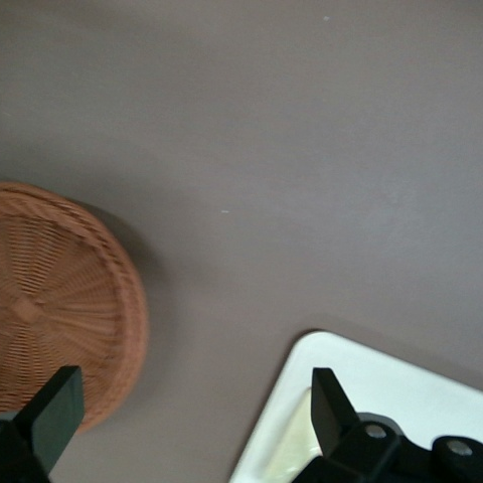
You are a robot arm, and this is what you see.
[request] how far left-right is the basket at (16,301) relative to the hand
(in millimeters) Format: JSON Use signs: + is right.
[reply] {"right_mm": -234}
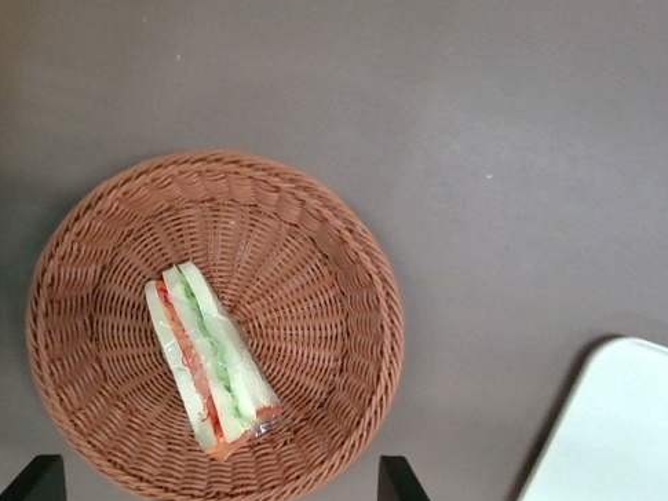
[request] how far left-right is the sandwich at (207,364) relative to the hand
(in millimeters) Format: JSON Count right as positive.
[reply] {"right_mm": -27}
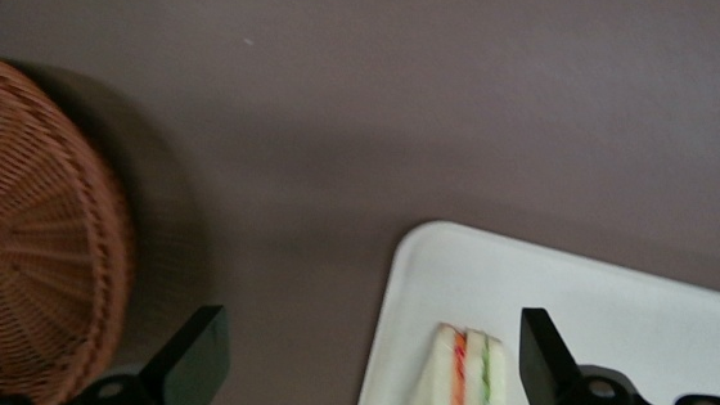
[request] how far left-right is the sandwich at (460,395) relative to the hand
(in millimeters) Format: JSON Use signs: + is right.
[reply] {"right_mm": 45}
